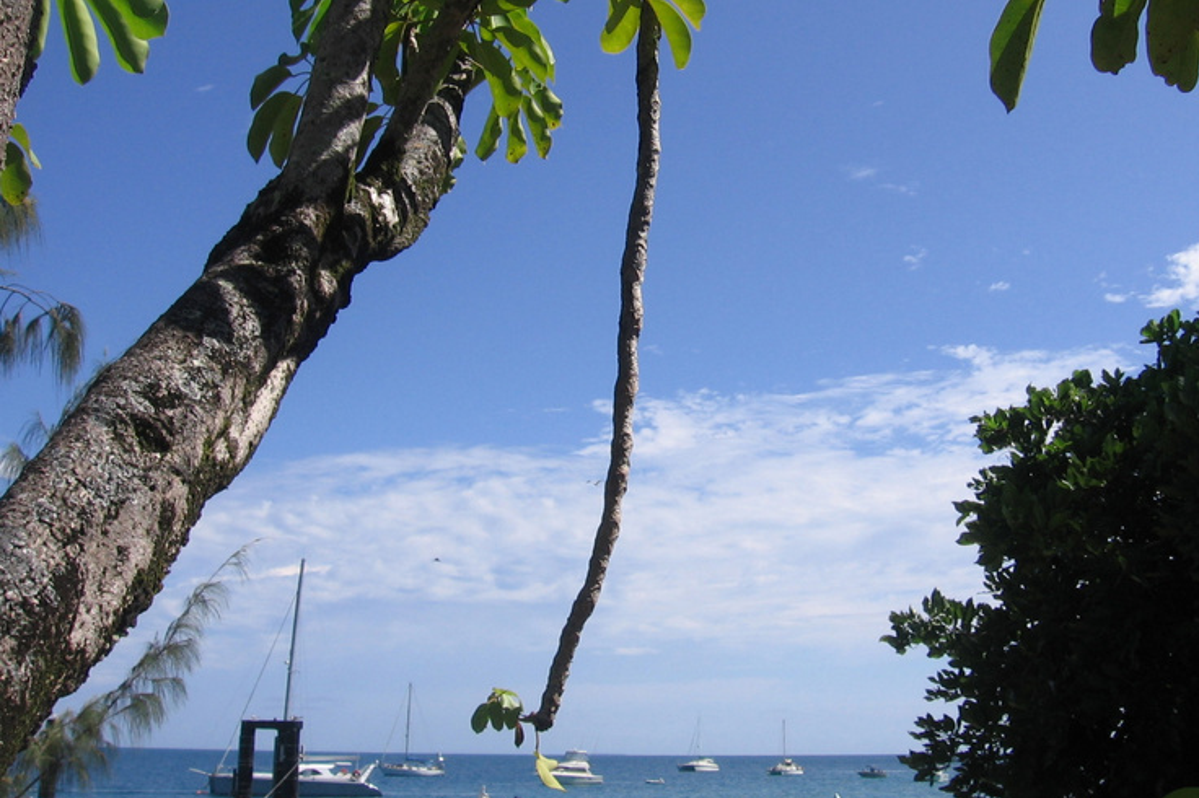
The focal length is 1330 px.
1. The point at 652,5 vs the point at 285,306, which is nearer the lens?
the point at 285,306
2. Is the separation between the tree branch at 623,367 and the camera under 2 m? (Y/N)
N
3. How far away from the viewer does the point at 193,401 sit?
2.75 m
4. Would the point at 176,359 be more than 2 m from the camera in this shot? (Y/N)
Y
